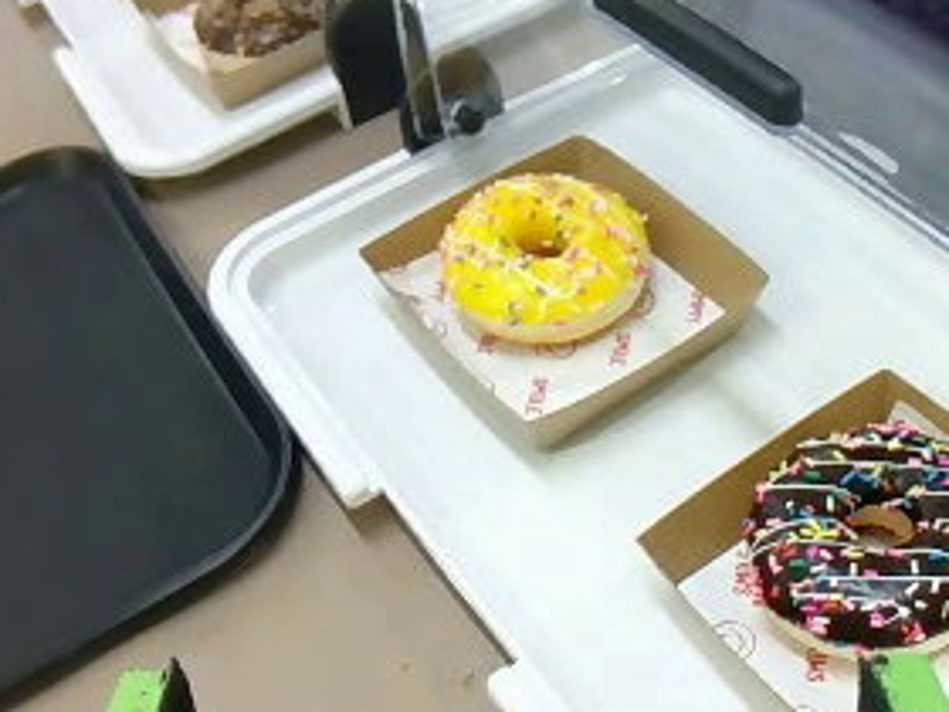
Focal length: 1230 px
Operator: Estimate the camera's range to the yellow donut @ column 547, row 249.
Robot: 21.0 inches
Operator: 6 inches: is the yellow donut @ column 547, row 249 wider than that?
Robot: Nope
Operator: The yellow donut @ column 547, row 249 and the black tray @ column 5, row 442: distance?
Robot: 10.5 inches
Operator: From where the camera stands, is the chocolate donut @ column 869, row 537 or the black tray closer?
Robot: The chocolate donut
